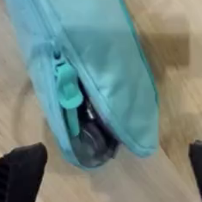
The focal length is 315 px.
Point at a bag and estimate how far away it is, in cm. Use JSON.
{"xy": [87, 50], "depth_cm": 21.2}
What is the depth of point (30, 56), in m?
0.22
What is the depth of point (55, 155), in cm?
32.3
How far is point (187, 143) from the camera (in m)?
0.33
